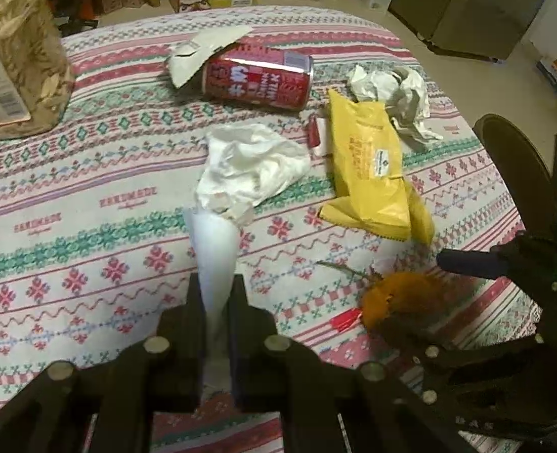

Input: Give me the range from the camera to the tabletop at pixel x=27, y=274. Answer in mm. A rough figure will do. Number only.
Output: 151
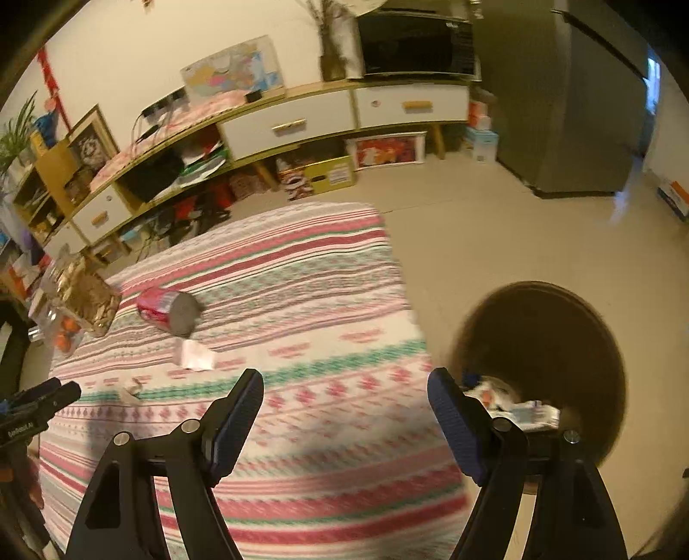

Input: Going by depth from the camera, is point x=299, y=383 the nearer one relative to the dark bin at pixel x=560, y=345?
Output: Yes.
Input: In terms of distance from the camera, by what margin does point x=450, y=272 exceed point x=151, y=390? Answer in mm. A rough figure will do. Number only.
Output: 415
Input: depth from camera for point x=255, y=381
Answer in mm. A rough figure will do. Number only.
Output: 103
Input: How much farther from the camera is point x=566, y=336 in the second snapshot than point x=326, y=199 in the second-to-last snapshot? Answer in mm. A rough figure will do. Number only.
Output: 53
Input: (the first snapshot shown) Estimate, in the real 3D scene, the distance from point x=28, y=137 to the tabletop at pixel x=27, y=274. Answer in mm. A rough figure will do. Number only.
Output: 121
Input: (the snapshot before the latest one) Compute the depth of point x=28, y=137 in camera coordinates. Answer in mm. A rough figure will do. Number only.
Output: 187
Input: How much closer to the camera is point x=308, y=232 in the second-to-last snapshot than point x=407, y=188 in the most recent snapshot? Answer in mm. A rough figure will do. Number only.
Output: 684
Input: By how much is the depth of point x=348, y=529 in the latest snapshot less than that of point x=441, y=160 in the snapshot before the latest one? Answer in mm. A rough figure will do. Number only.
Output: 130
